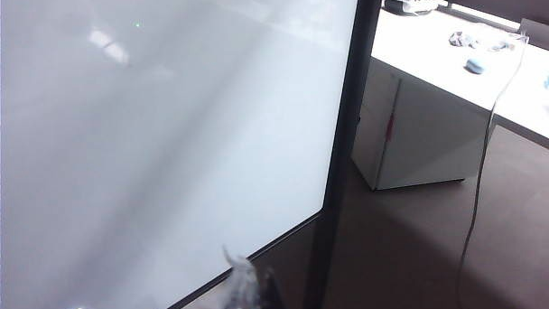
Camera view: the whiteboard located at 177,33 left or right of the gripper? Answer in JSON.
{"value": "left"}
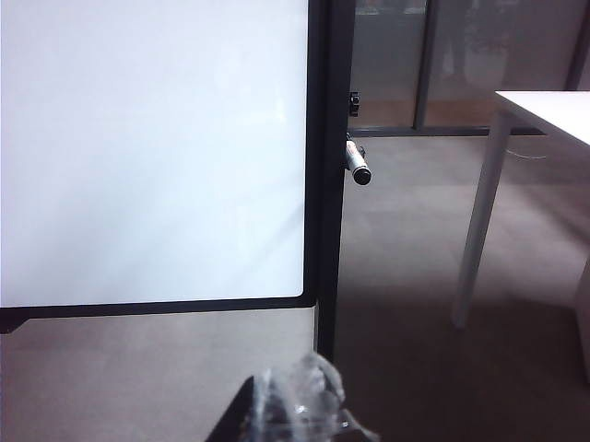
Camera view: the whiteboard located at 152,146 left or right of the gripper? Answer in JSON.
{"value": "left"}
